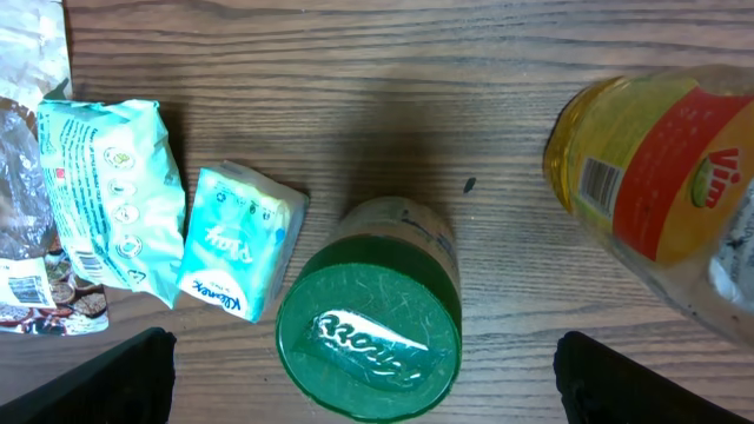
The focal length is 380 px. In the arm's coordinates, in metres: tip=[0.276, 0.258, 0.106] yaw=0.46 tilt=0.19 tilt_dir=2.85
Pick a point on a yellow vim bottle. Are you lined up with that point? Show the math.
Yellow vim bottle: at (660, 177)
Going straight down, the gripper lands at: (386, 294)
Error right in the picture ≈ 0.068 m
Error up in the picture ≈ 0.041 m
Picture right, in the arm's axes = (cos(yaw), sin(yaw)) = (cos(0.46), sin(0.46)) = (0.896, 0.444)
Picture up, in the arm's axes = (-sin(yaw), cos(yaw)) = (-0.444, 0.896)
Move = error right · picture right + error up · picture up = 0.068 · (0.896, 0.444) + 0.041 · (-0.444, 0.896) = (0.043, 0.067) m
New position = tip + move = (0.276, 0.258) + (0.043, 0.067) = (0.319, 0.325) m
Distance to move = √(0.043² + 0.067²) = 0.080 m
Lined up (within 0.02 m)? 0.080 ≥ 0.02, so no
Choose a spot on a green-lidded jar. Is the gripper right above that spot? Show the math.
Green-lidded jar: at (368, 324)
Going straight down, the gripper lands at: (386, 294)
Error right in the picture ≈ -0.006 m
Error up in the picture ≈ -0.012 m
Picture right, in the arm's axes = (cos(yaw), sin(yaw)) = (cos(0.46), sin(0.46)) = (0.896, 0.444)
Picture up, in the arm's axes = (-sin(yaw), cos(yaw)) = (-0.444, 0.896)
Move = error right · picture right + error up · picture up = -0.006 · (0.896, 0.444) + (-0.012) · (-0.444, 0.896) = (0.000, -0.013) m
New position = tip + move = (0.276, 0.258) + (0.000, -0.013) = (0.276, 0.245) m
Distance to move = √(0.000² + (-0.013)²) = 0.013 m
Lined up (within 0.02 m)? 0.013 < 0.02, so yes
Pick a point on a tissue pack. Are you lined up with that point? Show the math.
Tissue pack: at (242, 240)
Going straight down, the gripper lands at: (386, 294)
Error right in the picture ≈ -0.080 m
Error up in the picture ≈ -0.011 m (measured in the arm's xy plane; from this camera angle, the point appears above the landing spot)
Picture right, in the arm's axes = (cos(yaw), sin(yaw)) = (cos(0.46), sin(0.46)) = (0.896, 0.444)
Picture up, in the arm's axes = (-sin(yaw), cos(yaw)) = (-0.444, 0.896)
Move = error right · picture right + error up · picture up = -0.080 · (0.896, 0.444) + (-0.011) · (-0.444, 0.896) = (-0.067, -0.045) m
New position = tip + move = (0.276, 0.258) + (-0.067, -0.045) = (0.209, 0.213) m
Distance to move = √((-0.067)² + (-0.045)²) = 0.081 m
Lined up (within 0.02 m)? 0.081 ≥ 0.02, so no
